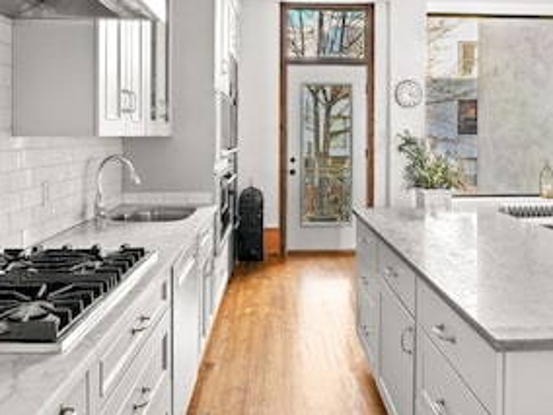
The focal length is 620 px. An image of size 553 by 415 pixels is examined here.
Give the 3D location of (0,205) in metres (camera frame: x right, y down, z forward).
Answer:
(-0.93, -0.02, 2.13)

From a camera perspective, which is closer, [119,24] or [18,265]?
[18,265]

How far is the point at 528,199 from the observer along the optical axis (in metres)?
6.45

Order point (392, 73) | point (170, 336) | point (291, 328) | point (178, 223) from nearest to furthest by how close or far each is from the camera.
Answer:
point (170, 336), point (178, 223), point (291, 328), point (392, 73)

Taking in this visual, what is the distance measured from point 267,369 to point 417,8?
162 inches

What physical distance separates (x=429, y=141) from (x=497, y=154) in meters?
0.85

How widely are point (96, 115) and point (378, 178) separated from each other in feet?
14.1

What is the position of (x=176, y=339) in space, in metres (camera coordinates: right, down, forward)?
(-0.36, 0.47, 2.33)

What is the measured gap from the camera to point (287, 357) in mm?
3561

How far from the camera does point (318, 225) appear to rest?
637 cm

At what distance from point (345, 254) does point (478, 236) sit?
3693 mm

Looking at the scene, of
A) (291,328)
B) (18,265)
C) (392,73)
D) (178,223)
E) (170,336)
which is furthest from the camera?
(392,73)

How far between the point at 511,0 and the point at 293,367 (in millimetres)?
4573

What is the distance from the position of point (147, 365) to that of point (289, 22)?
4.97m

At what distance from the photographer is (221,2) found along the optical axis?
4218mm

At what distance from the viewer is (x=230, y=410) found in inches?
115

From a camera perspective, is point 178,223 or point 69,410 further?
point 178,223

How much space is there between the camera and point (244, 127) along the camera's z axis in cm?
612

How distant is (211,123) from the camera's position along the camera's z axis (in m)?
3.99

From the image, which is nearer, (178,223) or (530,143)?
(178,223)

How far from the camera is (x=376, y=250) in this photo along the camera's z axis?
2896 mm

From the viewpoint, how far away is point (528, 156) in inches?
262

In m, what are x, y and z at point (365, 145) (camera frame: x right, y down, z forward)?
(0.91, -0.65, 6.27)
